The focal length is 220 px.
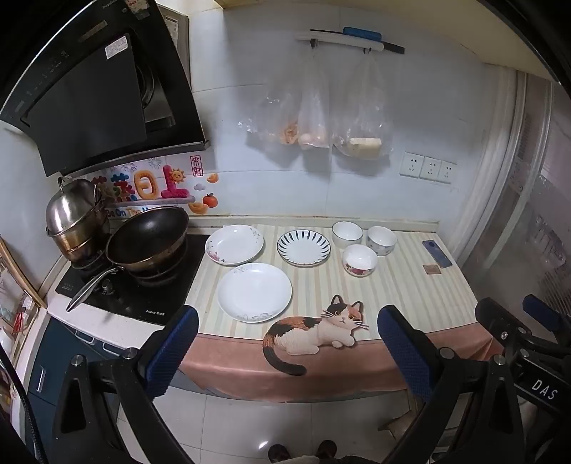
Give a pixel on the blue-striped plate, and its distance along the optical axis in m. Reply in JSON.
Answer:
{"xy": [303, 247], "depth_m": 0.776}

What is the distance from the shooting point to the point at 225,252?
75.8 centimetres

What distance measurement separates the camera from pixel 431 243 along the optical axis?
2.630 feet

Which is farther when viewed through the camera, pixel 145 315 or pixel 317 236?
pixel 317 236

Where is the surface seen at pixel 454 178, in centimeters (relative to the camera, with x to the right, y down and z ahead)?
(68.7, -27.1, 70.3)

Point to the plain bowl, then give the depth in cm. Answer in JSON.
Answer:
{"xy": [347, 232], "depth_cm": 78.0}

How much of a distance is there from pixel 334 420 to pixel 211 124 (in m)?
1.459

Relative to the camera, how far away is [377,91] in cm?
46.8

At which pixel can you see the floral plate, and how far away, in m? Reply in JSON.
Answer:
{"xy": [235, 244], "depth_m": 0.788}

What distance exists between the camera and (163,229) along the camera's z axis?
0.711 meters

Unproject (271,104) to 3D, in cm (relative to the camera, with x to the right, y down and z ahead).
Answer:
(-4.7, -37.7, 51.3)

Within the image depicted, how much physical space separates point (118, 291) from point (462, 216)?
1.367m

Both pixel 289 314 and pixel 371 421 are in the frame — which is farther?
pixel 371 421

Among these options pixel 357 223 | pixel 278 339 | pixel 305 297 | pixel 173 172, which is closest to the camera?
pixel 278 339

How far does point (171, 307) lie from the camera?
1.868 feet

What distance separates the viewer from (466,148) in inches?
23.94

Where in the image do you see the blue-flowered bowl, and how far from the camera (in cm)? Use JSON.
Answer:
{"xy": [381, 240], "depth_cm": 76.5}

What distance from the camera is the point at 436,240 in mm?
830

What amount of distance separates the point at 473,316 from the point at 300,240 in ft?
2.294

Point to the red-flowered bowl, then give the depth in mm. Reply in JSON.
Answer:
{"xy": [360, 259], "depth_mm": 691}

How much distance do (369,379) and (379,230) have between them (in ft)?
1.698

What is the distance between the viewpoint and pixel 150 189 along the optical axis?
2.497 ft

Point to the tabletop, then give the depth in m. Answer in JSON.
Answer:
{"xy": [410, 285], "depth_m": 0.645}
